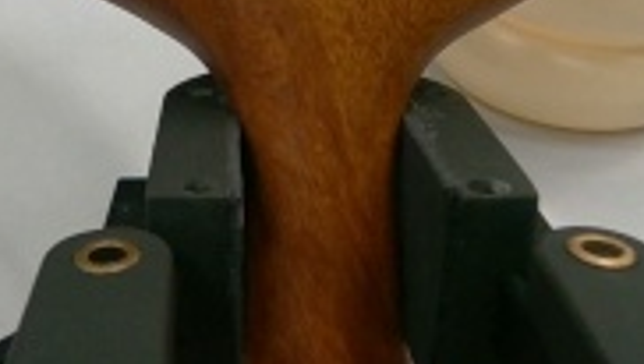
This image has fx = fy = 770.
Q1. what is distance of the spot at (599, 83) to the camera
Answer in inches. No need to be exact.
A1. 10

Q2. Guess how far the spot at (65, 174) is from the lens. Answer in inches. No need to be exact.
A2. 9

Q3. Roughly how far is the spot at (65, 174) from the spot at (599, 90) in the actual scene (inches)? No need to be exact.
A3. 7

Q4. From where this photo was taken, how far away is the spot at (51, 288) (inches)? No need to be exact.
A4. 3

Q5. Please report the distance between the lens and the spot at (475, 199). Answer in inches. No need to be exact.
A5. 3

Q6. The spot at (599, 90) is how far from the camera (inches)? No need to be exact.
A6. 10

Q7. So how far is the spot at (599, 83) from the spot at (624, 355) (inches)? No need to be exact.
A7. 8

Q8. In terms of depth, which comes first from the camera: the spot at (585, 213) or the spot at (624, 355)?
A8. spot at (624, 355)

